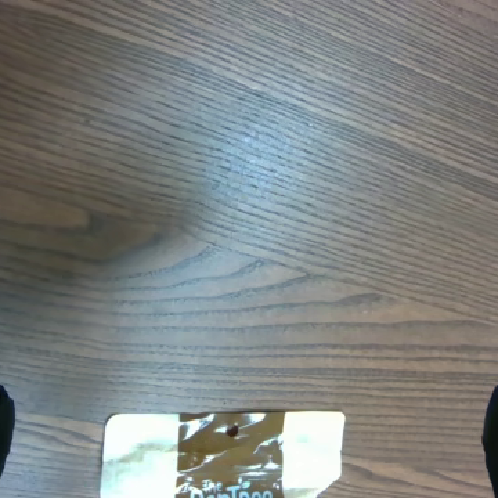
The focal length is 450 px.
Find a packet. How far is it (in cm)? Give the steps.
Pixel: (244, 454)
Opposite edges: (104, 454), (339, 454)
Span in pixels = 339 - 104 = 235 px
Physical span ≈ 16.0 cm
Distance from the camera = focal length × physical span / span in pixels = 450 × 16.0 / 235 = 30.6 cm
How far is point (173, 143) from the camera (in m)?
0.24
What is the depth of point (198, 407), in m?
0.28
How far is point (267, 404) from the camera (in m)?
0.29
